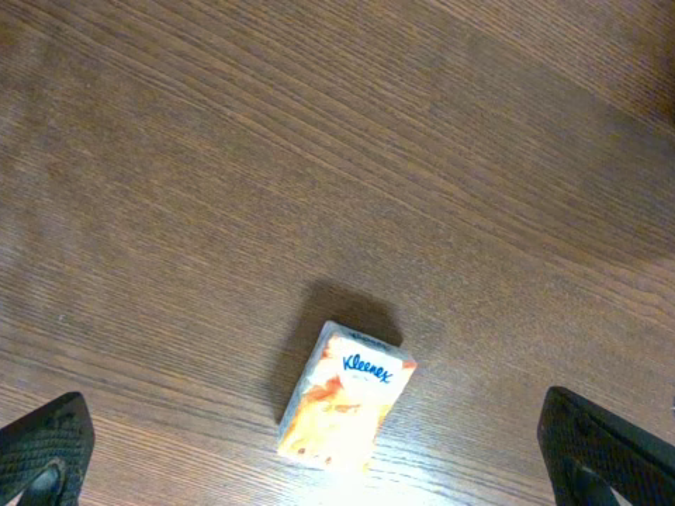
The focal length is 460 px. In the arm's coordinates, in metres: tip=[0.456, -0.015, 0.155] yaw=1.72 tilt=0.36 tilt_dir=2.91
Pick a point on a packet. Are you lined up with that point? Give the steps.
Packet: pixel (360, 370)
Going straight down, the gripper lands at: (277, 279)
Offset right in the image ~ 0.041 m
Offset up in the image ~ -0.043 m
Image right, in the arm's axes = (cos(yaw), sin(yaw)) = (cos(1.72), sin(1.72)) = (-0.149, 0.989)
Image up, in the arm's axes = (-sin(yaw), cos(yaw)) = (-0.989, -0.149)
Move = offset right * image right + offset up * image up = 0.041 * (-0.149, 0.989) + (-0.043) * (-0.989, -0.149) = (0.036, 0.047) m
New position = tip + move = (0.456, -0.015) + (0.036, 0.047) = (0.492, 0.032) m
Distance to move = sqrt(0.036**2 + 0.047**2) = 0.059 m
Lined up (within 0.02 m)? 0.059 >= 0.02, so no
